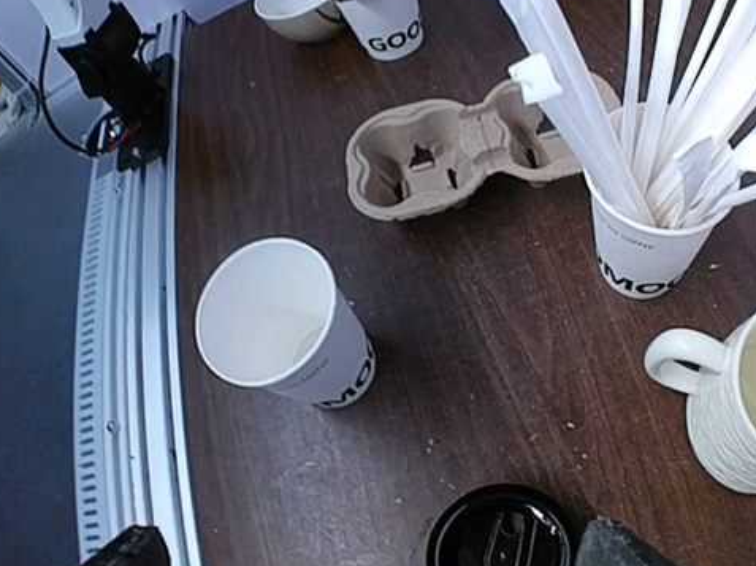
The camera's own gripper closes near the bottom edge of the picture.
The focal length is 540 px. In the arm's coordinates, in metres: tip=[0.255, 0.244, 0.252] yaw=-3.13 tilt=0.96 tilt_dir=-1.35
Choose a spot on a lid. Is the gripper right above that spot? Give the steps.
Lid: at (500, 547)
Spot straight below the gripper: (487, 552)
Gap right in the image: about 0.007 m
Gap up in the image: about 0.003 m
Image right, in the arm's axes = (cos(yaw), sin(yaw)) = (cos(-3.13), sin(-3.13)) = (-1.000, -0.012)
Image up, in the arm's axes = (-sin(yaw), cos(yaw)) = (0.012, -1.000)
Move = gap right * image right + gap up * image up = 0.007 * (-1.000, -0.012) + 0.003 * (0.012, -1.000) = (-0.007, -0.003) m
New position = tip + move = (0.255, 0.244) + (-0.007, -0.003) = (0.248, 0.241) m
Distance to move = sqrt((-0.007)^2 + (-0.003)^2) = 0.008 m
Lined up (within 0.02 m)? 0.008 < 0.02, so yes
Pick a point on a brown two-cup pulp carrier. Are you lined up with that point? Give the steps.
Brown two-cup pulp carrier: at (422, 156)
Spot straight below the gripper: (487, 552)
Gap right in the image: about -0.021 m
Gap up in the image: about 0.302 m
Image right, in the arm's axes = (cos(yaw), sin(yaw)) = (cos(-3.13), sin(-3.13)) = (-1.000, -0.012)
Image up, in the arm's axes = (-sin(yaw), cos(yaw)) = (0.012, -1.000)
Move = gap right * image right + gap up * image up = -0.021 * (-1.000, -0.012) + 0.302 * (0.012, -1.000) = (0.025, -0.302) m
New position = tip + move = (0.255, 0.244) + (0.025, -0.302) = (0.280, -0.058) m
Distance to move = sqrt(0.025^2 + (-0.302)^2) = 0.303 m
Lined up (within 0.02 m)? 0.303 >= 0.02, so no
